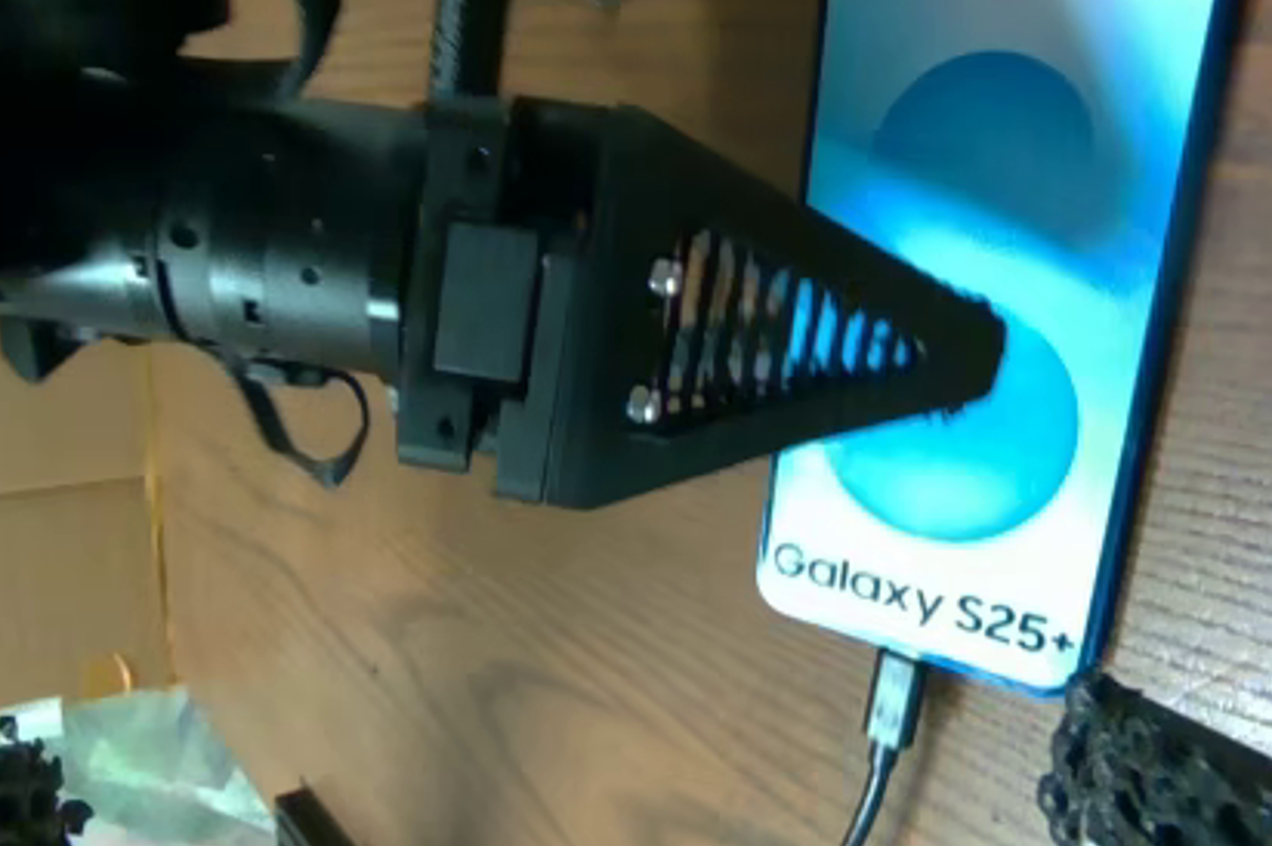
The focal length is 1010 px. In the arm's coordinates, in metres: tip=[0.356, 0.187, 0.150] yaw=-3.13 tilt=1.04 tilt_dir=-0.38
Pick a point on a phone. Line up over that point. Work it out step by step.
Phone: pixel (1026, 41)
Spot straight below the gripper: (1262, 582)
Offset right in the picture: about -0.041 m
Offset up in the picture: about 0.102 m
Picture right, in the arm's axes = (cos(yaw), sin(yaw)) = (cos(-3.13), sin(-3.13)) = (-1.000, -0.012)
Picture up, in the arm's axes = (-sin(yaw), cos(yaw)) = (0.012, -1.000)
Move = offset right * picture right + offset up * picture up = -0.041 * (-1.000, -0.012) + 0.102 * (0.012, -1.000) = (0.042, -0.102) m
Goal = tip + move = (0.356, 0.187) + (0.042, -0.102) = (0.398, 0.085) m
Distance to move = sqrt(0.042^2 + (-0.102)^2) = 0.110 m
Lined up before moving (within 0.02 m)? 0.110 >= 0.02, so no
